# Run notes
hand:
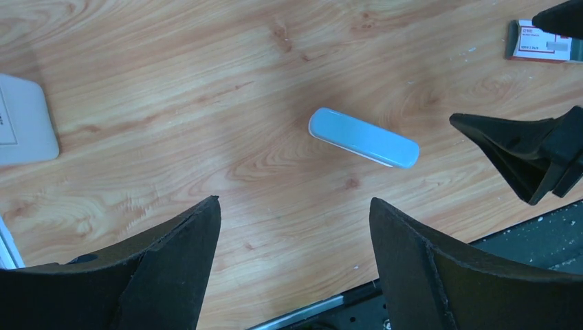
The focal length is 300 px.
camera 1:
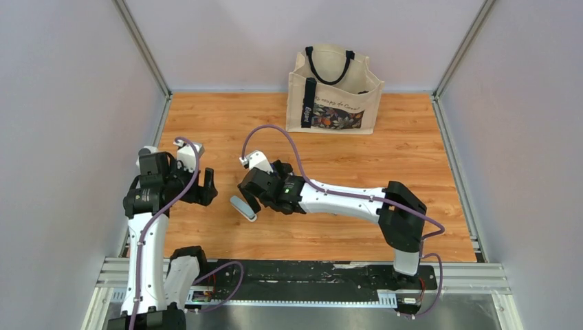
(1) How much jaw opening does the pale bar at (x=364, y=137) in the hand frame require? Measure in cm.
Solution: ~3.0 cm
